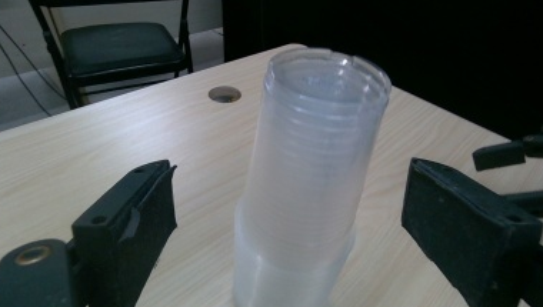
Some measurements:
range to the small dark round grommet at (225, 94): 46.3 centimeters
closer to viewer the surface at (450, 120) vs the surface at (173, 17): the surface at (450, 120)
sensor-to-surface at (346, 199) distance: 14.2 centimeters
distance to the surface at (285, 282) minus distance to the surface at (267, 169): 3.3 centimeters
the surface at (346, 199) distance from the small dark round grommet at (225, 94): 35.4 centimeters
